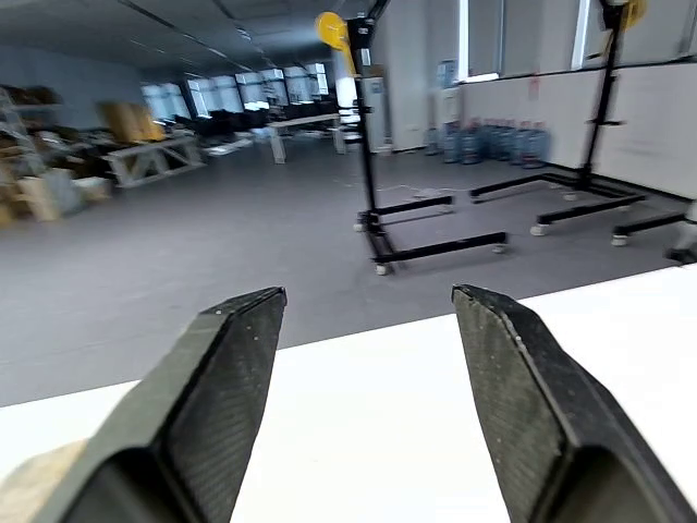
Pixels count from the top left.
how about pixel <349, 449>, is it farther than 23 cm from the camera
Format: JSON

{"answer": true}

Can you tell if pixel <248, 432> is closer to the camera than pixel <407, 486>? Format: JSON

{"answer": true}

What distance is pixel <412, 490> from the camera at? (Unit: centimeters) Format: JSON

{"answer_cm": 28}

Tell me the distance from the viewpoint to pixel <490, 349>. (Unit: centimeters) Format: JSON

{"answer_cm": 7}

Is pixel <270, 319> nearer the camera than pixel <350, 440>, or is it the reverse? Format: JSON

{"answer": "pixel <270, 319>"}

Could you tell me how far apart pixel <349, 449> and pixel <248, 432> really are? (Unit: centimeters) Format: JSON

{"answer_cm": 28}

